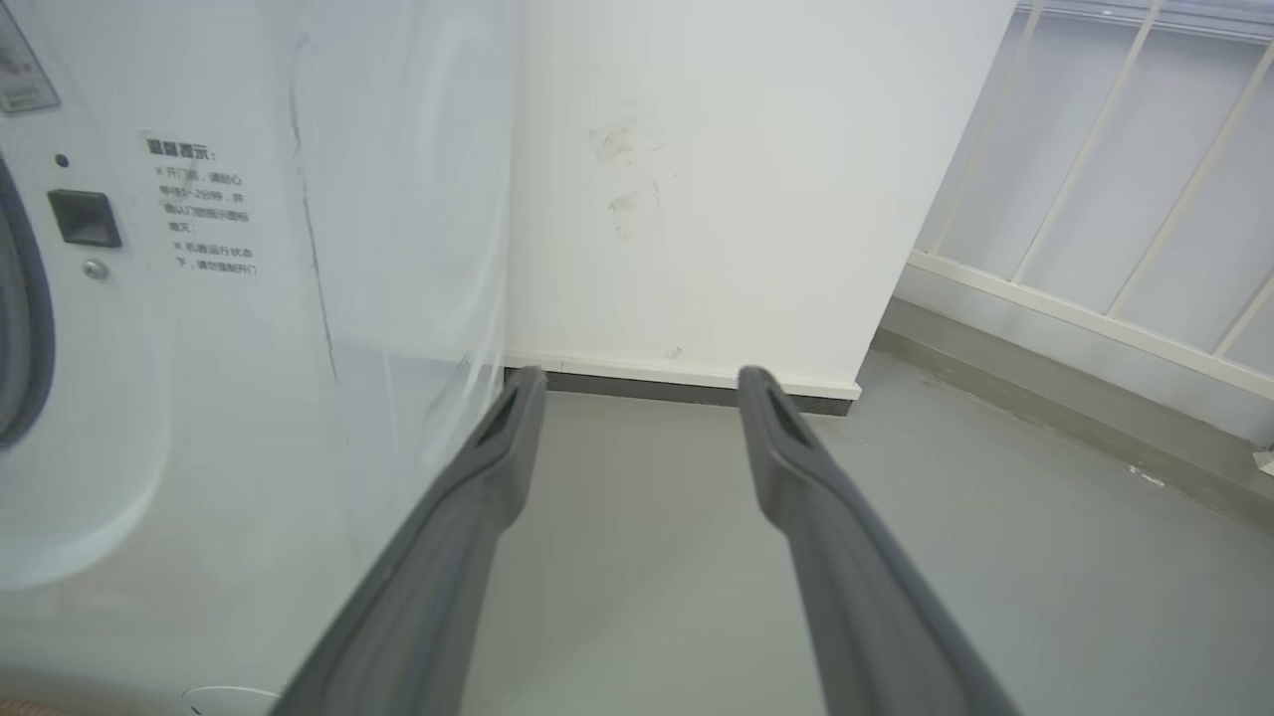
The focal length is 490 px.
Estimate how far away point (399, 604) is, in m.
0.063
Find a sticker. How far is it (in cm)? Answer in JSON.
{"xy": [205, 212], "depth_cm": 17.2}
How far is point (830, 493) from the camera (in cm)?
7.8
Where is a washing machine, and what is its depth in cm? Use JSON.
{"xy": [254, 145], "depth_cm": 16.2}
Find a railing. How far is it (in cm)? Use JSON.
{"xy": [1169, 346], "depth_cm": 108.8}
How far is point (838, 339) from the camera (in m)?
0.943
